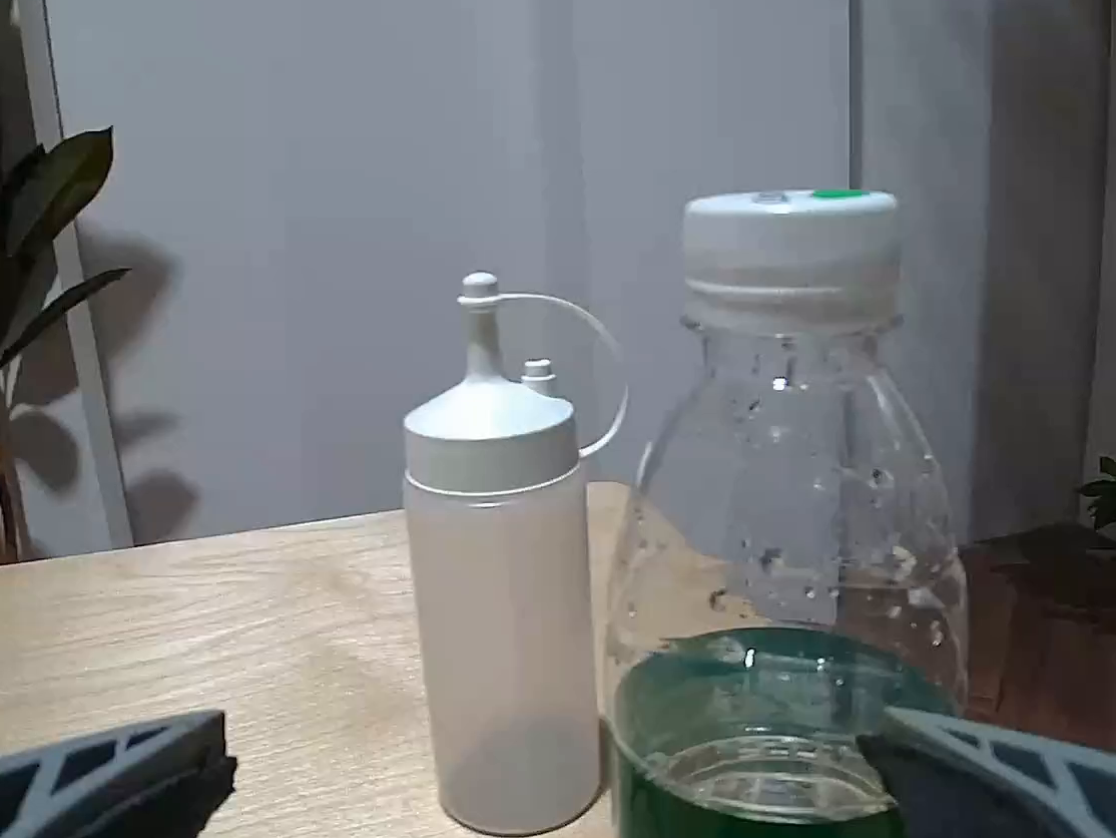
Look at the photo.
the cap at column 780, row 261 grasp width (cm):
2.0
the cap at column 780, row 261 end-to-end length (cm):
3.1
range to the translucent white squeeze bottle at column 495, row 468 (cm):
25.3
